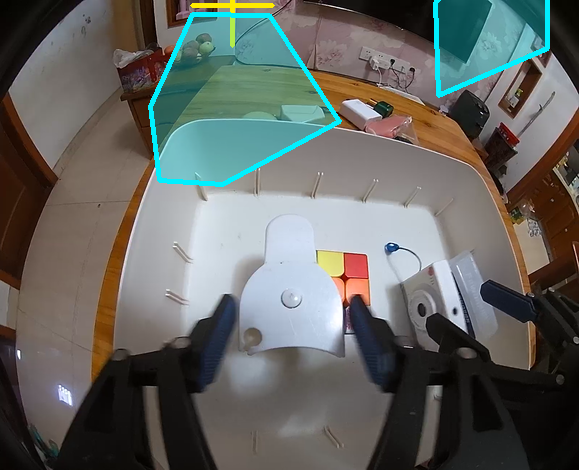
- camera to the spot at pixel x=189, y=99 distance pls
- 748mm
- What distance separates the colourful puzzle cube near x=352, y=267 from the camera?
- 144mm
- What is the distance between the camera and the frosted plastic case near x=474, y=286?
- 145mm
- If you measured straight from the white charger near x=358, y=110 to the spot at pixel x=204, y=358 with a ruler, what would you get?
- 360mm
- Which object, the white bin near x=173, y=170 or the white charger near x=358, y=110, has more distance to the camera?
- the white charger
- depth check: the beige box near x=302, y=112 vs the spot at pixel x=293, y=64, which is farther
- the spot at pixel x=293, y=64
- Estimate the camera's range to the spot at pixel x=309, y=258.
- 114mm
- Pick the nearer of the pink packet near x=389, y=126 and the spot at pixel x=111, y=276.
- the spot at pixel x=111, y=276
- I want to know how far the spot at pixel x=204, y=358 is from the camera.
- 66mm
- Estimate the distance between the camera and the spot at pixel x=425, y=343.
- 157mm
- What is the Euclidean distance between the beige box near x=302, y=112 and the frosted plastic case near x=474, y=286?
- 289mm
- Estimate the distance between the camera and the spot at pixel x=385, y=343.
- 72mm
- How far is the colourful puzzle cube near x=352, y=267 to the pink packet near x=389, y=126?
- 250mm
